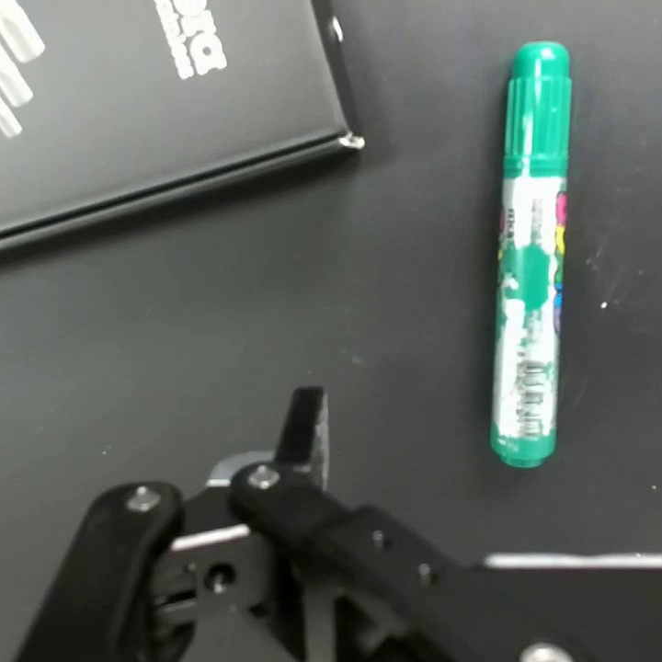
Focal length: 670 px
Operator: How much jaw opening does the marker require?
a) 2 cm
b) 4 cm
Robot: a
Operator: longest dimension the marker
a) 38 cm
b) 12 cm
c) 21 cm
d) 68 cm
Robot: b
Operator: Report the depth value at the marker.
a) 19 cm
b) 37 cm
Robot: a
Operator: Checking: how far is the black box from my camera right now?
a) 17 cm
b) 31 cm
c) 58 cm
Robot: a
